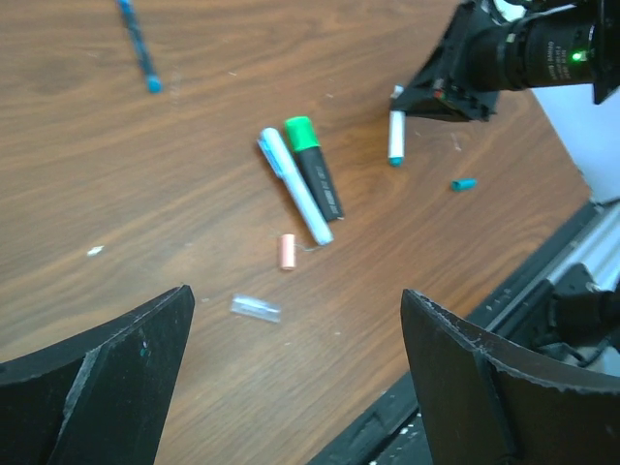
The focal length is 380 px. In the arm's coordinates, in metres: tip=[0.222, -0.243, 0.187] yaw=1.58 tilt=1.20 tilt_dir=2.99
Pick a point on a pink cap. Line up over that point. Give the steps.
Pink cap: pixel (287, 252)
Going straight down, the gripper lands at: (217, 330)
Error right in the picture ≈ 0.054 m
Error up in the picture ≈ 0.068 m
Picture right, in the arm's axes = (cos(yaw), sin(yaw)) = (cos(1.58), sin(1.58)) = (-0.009, 1.000)
Picture up, in the arm's axes = (-sin(yaw), cos(yaw)) = (-1.000, -0.009)
Move = error right × picture right + error up × picture up = 0.054 × (-0.009, 1.000) + 0.068 × (-1.000, -0.009) = (-0.068, 0.053) m
Goal = tip + move = (0.222, -0.243) + (-0.068, 0.053) = (0.154, -0.190) m
Length of the move = √((-0.068)² + 0.053²) = 0.086 m
Already lined up (within 0.02 m)? 0.086 ≥ 0.02, so no
